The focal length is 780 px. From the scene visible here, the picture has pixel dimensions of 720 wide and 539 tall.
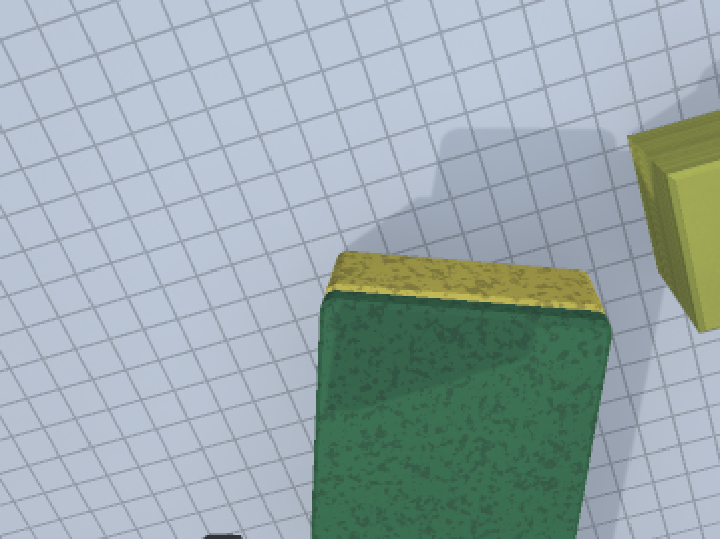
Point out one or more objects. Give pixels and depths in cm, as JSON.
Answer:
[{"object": "sponge", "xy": [451, 453], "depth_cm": 16.1}]

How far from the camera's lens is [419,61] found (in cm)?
15.8

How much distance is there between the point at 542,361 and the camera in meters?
0.15

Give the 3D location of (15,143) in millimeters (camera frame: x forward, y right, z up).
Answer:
(173, -73, 27)

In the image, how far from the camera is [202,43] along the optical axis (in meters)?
0.16

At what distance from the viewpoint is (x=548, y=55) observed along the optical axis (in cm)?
15.4

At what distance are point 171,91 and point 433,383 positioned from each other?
8.1 centimetres

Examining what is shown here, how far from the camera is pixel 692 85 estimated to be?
0.503 ft

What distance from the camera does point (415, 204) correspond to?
0.17 m

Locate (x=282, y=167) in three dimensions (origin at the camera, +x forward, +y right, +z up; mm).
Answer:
(170, -16, 22)

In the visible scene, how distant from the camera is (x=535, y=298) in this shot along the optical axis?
0.508 ft

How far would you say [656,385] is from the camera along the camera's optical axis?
0.595 ft
